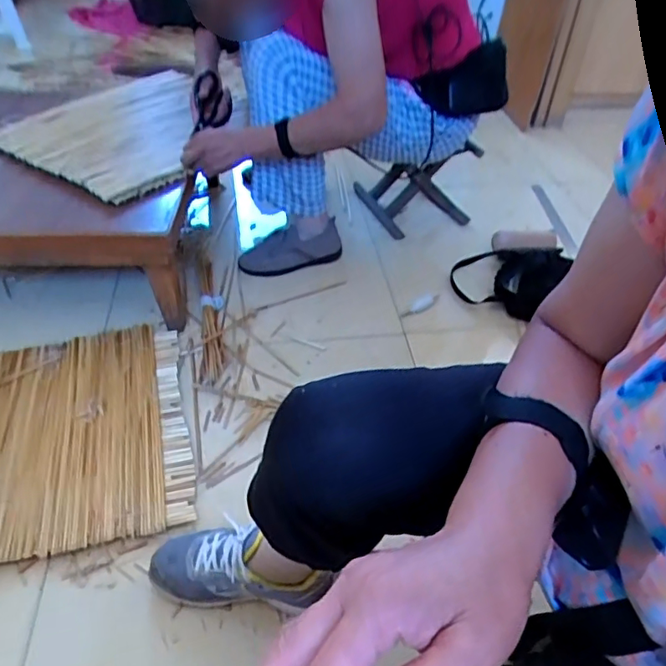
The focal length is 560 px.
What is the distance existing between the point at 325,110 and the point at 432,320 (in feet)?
1.48

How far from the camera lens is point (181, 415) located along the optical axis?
896 millimetres

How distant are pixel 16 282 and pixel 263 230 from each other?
2.358 feet

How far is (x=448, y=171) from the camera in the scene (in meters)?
1.61

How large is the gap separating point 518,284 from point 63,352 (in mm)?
888

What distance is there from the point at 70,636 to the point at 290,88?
36.83 inches

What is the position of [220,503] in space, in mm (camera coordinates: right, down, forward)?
(-162, 246, 801)

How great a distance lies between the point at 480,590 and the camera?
0.24 m

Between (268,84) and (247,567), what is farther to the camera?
(268,84)

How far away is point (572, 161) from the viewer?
1786 mm

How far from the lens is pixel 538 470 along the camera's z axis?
0.32 meters

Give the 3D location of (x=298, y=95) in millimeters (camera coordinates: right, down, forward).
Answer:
(-66, -452, 1057)

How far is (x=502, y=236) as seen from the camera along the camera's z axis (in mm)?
1313

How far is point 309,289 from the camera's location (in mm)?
1161

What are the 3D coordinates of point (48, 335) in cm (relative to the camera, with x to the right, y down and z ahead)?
(-61.2, 0.6, 119.2)

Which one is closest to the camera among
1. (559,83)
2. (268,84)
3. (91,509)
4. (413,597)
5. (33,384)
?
(413,597)

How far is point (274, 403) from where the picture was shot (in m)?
0.96

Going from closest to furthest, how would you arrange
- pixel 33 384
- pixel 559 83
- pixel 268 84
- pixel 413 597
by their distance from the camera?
pixel 413 597
pixel 33 384
pixel 268 84
pixel 559 83

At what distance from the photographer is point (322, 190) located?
1153 mm

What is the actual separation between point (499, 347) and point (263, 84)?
679mm

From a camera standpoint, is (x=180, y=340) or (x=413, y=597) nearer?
(x=413, y=597)

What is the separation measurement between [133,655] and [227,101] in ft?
3.43
